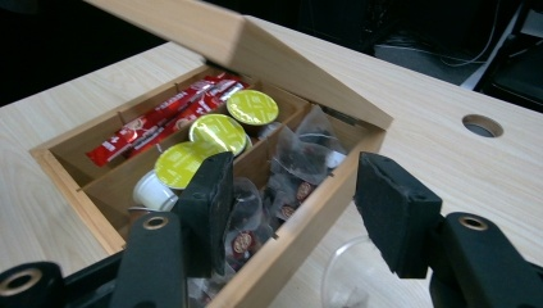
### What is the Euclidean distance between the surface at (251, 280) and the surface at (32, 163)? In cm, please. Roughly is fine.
About 33 centimetres apart.

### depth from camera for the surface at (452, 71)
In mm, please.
Depth: 1724 millimetres.

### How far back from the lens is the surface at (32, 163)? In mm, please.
Roughly 333 millimetres.

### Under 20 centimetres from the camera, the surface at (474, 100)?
no

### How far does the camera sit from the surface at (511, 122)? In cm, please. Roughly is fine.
Its depth is about 39 centimetres.

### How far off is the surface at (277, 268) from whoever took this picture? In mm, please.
189 millimetres or so.

